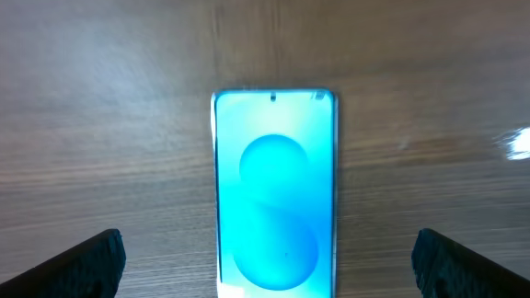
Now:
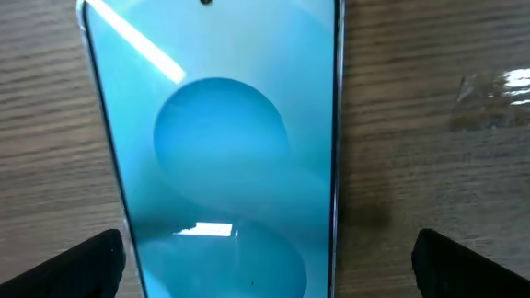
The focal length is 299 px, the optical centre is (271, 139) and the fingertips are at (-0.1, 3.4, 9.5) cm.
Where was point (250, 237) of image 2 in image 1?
[285, 224]
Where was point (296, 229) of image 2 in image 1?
[312, 220]
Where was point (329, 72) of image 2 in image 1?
[330, 134]
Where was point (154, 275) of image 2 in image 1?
[226, 249]
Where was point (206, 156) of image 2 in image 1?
[265, 175]
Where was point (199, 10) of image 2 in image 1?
[269, 103]
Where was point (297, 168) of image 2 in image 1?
[313, 184]
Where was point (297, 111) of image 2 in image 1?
[314, 153]
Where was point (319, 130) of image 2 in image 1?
[325, 163]
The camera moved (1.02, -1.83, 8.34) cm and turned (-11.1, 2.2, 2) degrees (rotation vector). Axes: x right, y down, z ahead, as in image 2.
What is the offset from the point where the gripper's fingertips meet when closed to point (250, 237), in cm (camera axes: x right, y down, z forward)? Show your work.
In image 1: (285, 224)
Lens distortion: small
Corrected for the turn = (285, 224) rotated by (11.1, -2.2, -2) degrees = (275, 164)
Shift in y = 164 - 237 = -73 px
Pixels from centre = 164 - 139 = 25 px
Depth = (focal length * move down - pixels from centre * move ahead) / shift = (299 * (-1.83) - 25 * 8.34) / (-73) = (-547.17 - 208.5) / (-73) = -755.67 / (-73) = 10.4 cm
Right of the camera = (x - centre x) * depth / focal length = (250 - 271) * 10.4 / 299 = -0.7 cm
Down from the camera = (y - centre y) * depth / focal length = (237 - 139) * 10.4 / 299 = 3.4 cm
Offset = (right, down, depth) - fingertips = (-0.7, 3.4, 10.4) - (-0.1, 3.4, 9.5) = (-0.6, 0.0, 0.9) cm
Between the fingers? maybe
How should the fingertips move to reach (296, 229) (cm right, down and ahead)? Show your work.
In image 1: (312, 220)
Lens distortion: small
Corrected for the turn = (312, 220) rotated by (11.1, -2.2, -2) degrees = (301, 159)
Shift in y = 159 - 229 = -70 px
Pixels from centre = 159 - 139 = 20 px
Depth = (focal length * move down - pixels from centre * move ahead) / shift = (299 * (-1.83) - 20 * 8.34) / (-70) = (-547.17 - 166.8) / (-70) = -713.97 / (-70) = 10.2 cm
Right of the camera = (x - centre x) * depth / focal length = (296 - 271) * 10.2 / 299 = 0.9 cm
Down from the camera = (y - centre y) * depth / focal length = (229 - 139) * 10.2 / 299 = 3.1 cm
Offset = (right, down, depth) - fingertips = (0.9, 3.1, 10.2) - (-0.1, 3.4, 9.5) = (1.0, -0.3, 0.7) cm
Between the fingers? maybe
